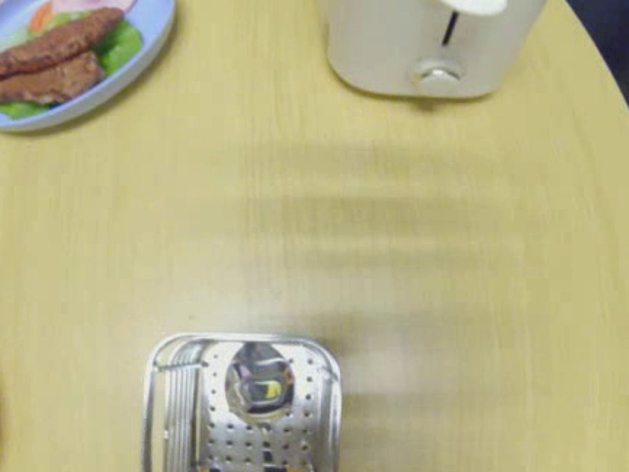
Estimate, in the real 3D scene, the distance from the spoon at (x=262, y=384) to pixel (x=218, y=331). Answer in cm. Format: JSON
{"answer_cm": 5.1}
How far is pixel (x=38, y=337) from me, looking through this camera? Answer in cm. Format: JSON
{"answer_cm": 26.4}
How much distance separates the camera from the spoon at (x=262, y=384)? Answer in cm. Format: JSON
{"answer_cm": 23.8}
